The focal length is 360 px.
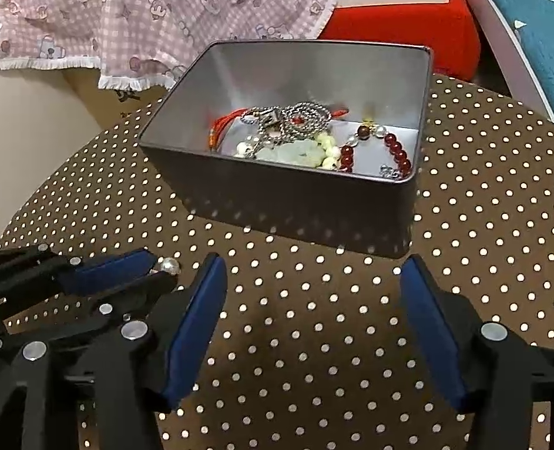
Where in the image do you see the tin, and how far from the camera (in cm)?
(173, 116), 20.1 cm

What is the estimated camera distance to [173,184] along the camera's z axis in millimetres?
206

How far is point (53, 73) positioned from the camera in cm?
83.9

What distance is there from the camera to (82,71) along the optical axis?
86.9 cm

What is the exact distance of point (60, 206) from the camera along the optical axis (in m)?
0.276

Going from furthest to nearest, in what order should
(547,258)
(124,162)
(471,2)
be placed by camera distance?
(471,2), (124,162), (547,258)

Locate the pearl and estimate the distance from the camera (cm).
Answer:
[170, 267], 20.9 cm

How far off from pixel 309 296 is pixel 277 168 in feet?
0.243

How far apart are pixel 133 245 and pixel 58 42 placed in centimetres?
85.8

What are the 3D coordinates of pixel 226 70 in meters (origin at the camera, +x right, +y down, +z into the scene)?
(-0.036, -0.104, 0.230)

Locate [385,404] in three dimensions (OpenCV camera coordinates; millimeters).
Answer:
(47, 85, 149)

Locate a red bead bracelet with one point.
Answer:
(393, 147)

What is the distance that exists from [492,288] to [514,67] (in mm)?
825

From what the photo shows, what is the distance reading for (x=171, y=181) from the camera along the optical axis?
0.665 ft

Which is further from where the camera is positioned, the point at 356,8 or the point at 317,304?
the point at 356,8

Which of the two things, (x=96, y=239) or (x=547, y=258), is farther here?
(x=96, y=239)

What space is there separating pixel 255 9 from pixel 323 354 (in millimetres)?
1043

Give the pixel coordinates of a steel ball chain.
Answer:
(308, 116)

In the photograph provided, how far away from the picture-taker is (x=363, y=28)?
0.987 m

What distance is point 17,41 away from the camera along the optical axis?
668mm

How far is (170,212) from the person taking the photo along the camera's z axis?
24.0cm
